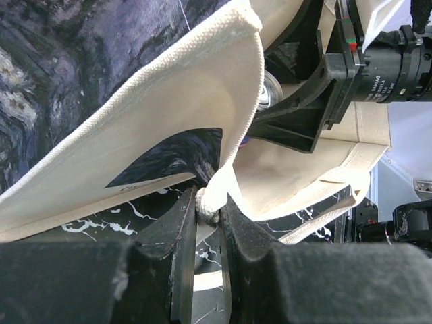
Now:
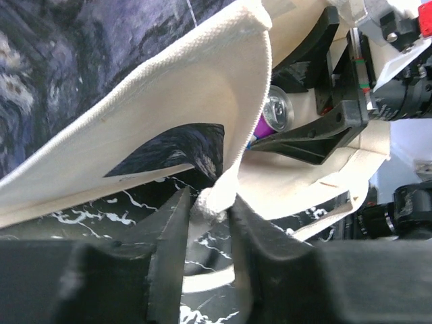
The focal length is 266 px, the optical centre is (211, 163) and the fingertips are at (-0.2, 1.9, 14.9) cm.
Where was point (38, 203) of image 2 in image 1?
[41, 218]
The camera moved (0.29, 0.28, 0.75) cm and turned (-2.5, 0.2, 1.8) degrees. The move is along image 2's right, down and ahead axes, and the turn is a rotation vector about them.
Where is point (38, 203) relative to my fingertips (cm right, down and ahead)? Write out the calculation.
Match in image 1: (41, 218)
Lens distortion: small
Without the rotation = (41, 218) rotated by (2.5, -0.2, -1.8) degrees = (43, 211)
Shift in y = 211 - 203 = 8 px, too small to triangulate
Depth by eye: about 27.0 cm
Right of the camera: about -17.8 cm
Down from the camera: about 4.1 cm
From the fingertips = (right, down, depth) - fingertips = (-17.8, 4.1, 27.0) - (-0.2, 1.9, 14.9) = (-17.6, 2.2, 12.1) cm
Would closing now pinch that exact spot? no
